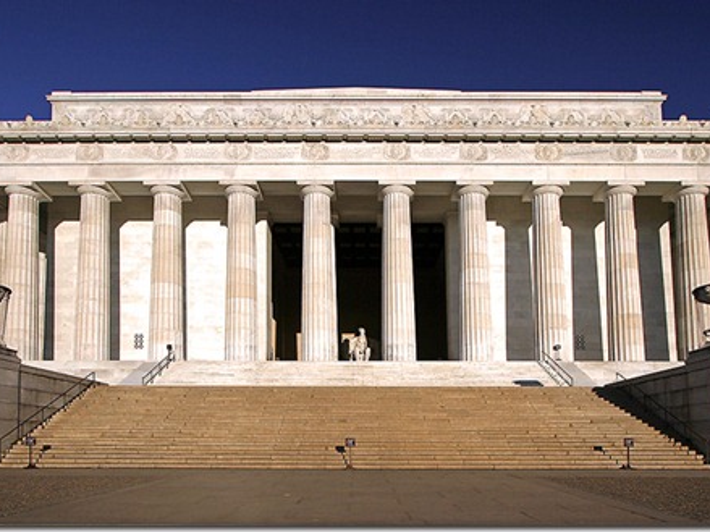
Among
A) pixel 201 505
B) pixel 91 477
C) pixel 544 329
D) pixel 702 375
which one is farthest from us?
pixel 544 329

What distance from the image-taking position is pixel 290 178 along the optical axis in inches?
1895

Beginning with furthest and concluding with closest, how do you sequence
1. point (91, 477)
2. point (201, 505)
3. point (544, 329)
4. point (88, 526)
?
point (544, 329), point (91, 477), point (201, 505), point (88, 526)

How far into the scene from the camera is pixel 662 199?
2038 inches

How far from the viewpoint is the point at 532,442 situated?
1075 inches

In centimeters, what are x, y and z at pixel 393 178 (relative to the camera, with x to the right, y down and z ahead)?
(199, -448, 4822)

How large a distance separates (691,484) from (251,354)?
98.8 feet

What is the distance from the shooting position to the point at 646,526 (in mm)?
12589

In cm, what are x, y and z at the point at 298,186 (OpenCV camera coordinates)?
(-296, -415, 4922)

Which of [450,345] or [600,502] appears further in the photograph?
[450,345]

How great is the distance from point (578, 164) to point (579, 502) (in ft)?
114

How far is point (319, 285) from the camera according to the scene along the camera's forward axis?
156ft

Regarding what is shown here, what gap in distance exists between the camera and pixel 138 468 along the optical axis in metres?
24.9

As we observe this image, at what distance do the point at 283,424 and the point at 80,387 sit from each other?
8.96 m

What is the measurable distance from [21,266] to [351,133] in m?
18.0

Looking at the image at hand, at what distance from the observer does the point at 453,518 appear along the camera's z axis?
43.3ft

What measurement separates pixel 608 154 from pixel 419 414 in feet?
76.7

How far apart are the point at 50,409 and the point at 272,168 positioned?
20.8 meters

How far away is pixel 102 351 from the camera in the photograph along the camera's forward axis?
47333 millimetres

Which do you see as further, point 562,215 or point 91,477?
point 562,215

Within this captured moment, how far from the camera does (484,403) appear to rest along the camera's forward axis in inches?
1278

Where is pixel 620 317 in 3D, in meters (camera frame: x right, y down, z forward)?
(13.36, 2.61, 47.39)

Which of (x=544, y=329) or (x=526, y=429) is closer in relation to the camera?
(x=526, y=429)
